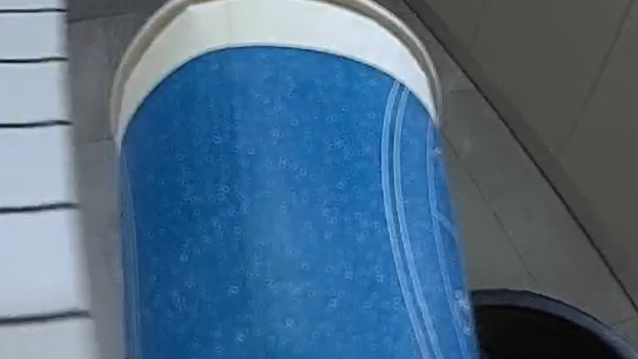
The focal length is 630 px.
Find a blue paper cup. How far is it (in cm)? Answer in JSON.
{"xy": [297, 308], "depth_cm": 7.6}
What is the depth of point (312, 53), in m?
0.098
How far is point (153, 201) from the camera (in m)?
0.090
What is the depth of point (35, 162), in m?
0.188
